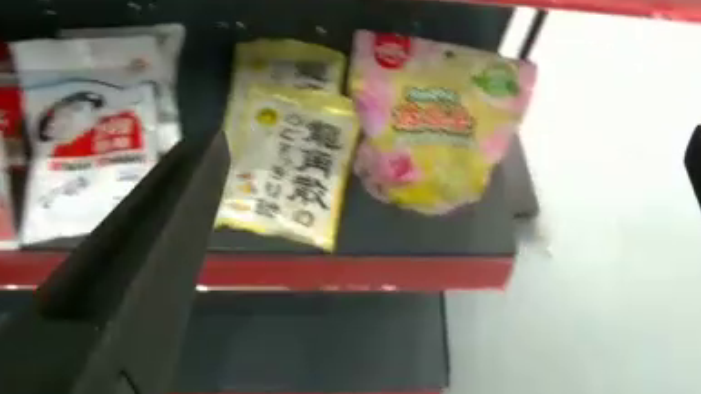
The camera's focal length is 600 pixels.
Input: Measure how far the surface at <683, 291> and the surface at <329, 360> are from each other. Report lengths in cm. Tell me briefly.
Output: I'd say 81.7 cm.
Input: Measure how far the surface at <427, 309> and the surface at <88, 11> are from each other. Report lengths in cm. Tell me briefly.
Output: I'd say 70.6 cm.
Input: Measure how far the surface at <681, 391> and the surface at <260, 8> are from each other. Report lengths in cm. Tell me briefly.
Output: I'd say 109.8 cm.
Input: Tell me the distance from the viewpoint to the surface at <681, 391>. Report lengths in cm. Tell me briefly.
Output: The depth is 117.1 cm.
Input: I want to know how far the surface at <683, 291> is from the camera. Report lengths in cm. Tell me briefly.
Output: Looks like 126.9 cm.
Input: Estimate depth: the surface at <88, 11>. Report lengths in cm. Tell me briefly.
Output: 73.4 cm from the camera.
Input: Estimate the camera's range to the surface at <329, 360>. Report lengths in cm. Tell me briefly.
Output: Roughly 101.8 cm from the viewpoint.
Input: Please report the distance between the lens and the surface at <427, 309>. Report lengths in cm. Tell me briefly.
Output: Roughly 107.2 cm.
